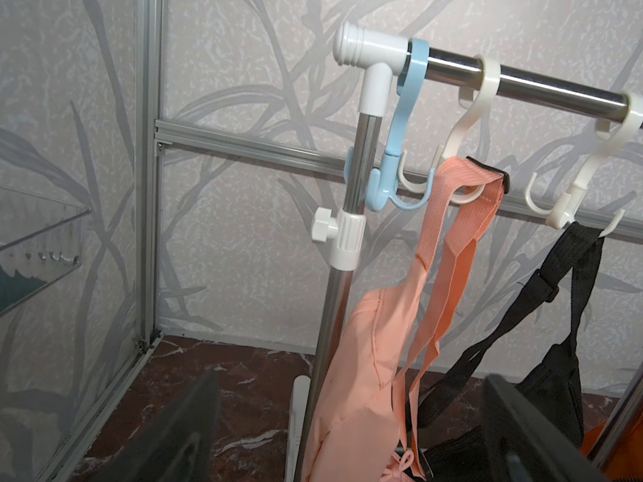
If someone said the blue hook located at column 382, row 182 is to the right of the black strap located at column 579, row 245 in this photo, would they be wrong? Yes.
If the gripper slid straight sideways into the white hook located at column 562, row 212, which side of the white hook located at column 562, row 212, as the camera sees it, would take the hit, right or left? Left.
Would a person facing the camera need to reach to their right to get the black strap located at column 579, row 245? No.
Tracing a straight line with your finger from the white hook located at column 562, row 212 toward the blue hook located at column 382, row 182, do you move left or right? Left.
